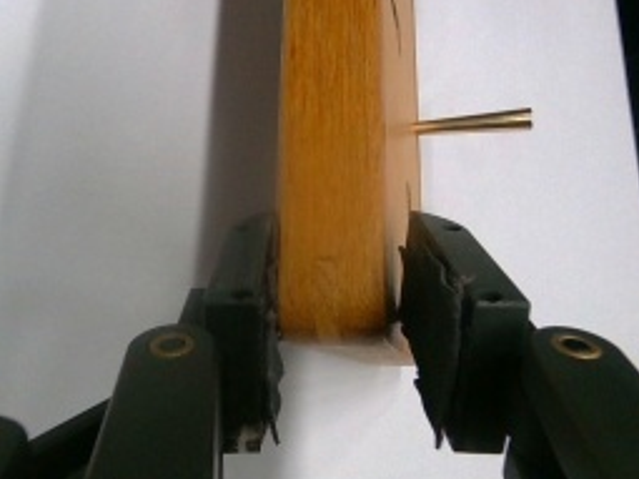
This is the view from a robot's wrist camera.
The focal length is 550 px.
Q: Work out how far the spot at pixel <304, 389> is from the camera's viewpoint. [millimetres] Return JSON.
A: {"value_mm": 183}
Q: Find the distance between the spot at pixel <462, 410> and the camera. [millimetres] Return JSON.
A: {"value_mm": 69}
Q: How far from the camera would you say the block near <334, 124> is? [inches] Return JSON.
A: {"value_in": 3.6}
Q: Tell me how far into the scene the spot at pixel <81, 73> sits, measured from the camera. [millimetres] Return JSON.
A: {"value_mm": 147}
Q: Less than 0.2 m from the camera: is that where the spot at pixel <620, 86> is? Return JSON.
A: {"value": false}
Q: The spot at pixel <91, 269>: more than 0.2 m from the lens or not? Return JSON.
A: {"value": false}
